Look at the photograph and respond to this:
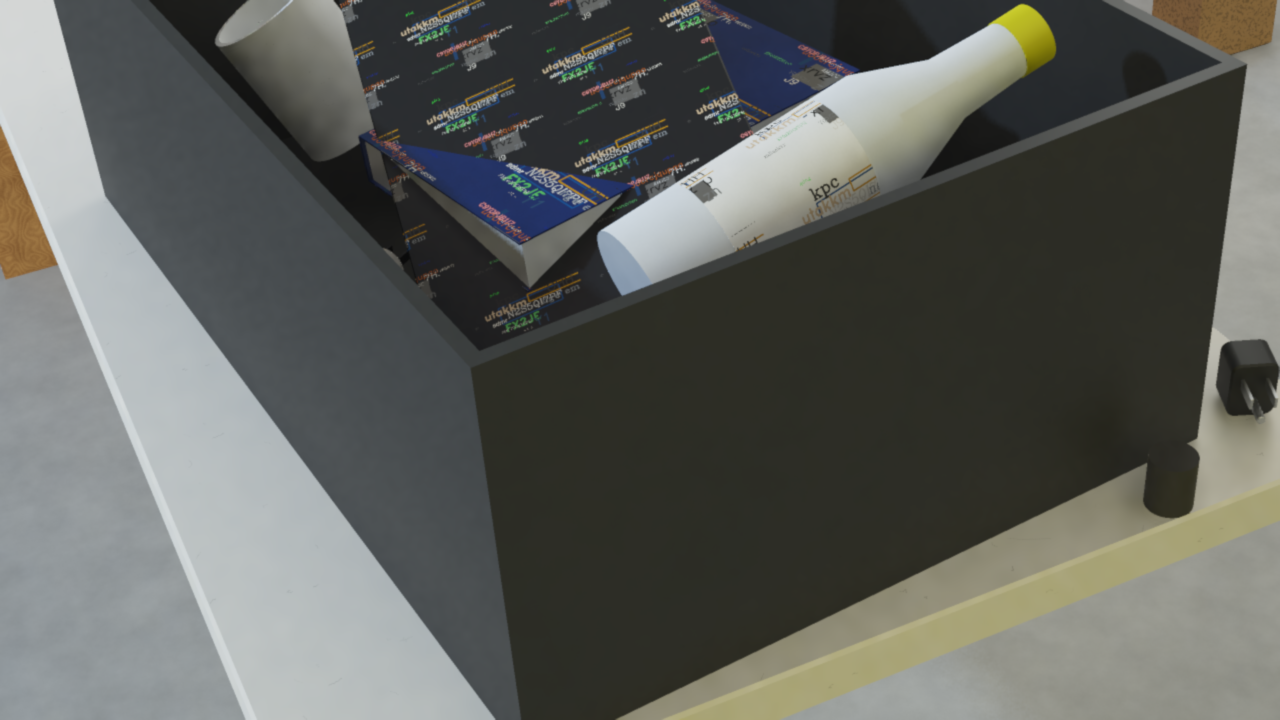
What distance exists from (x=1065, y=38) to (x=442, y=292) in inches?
13.41

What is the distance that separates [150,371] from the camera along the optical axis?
1.137 m

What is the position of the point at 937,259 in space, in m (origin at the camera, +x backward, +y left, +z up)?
(-0.852, -0.130, 0.044)

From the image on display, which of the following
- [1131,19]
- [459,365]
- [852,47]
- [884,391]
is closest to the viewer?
[459,365]

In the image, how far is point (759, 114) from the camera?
3.246 ft

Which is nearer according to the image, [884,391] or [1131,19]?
[884,391]

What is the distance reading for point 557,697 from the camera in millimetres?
864

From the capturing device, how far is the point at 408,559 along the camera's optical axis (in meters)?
0.933

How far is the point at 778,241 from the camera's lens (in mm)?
802

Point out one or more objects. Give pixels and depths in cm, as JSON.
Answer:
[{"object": "mug", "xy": [301, 70], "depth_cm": 117.4}, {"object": "bottle", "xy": [824, 154], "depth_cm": 86.8}]

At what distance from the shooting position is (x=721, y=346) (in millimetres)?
810

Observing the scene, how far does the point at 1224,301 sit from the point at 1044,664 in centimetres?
61.6

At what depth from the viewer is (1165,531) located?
3.200 feet

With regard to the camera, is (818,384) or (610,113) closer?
(818,384)

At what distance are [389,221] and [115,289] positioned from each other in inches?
6.88

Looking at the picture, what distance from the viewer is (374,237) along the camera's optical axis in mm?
1233

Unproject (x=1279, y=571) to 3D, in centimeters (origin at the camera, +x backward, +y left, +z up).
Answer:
(-182.1, -59.6, -19.7)

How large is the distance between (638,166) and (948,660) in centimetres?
92.4
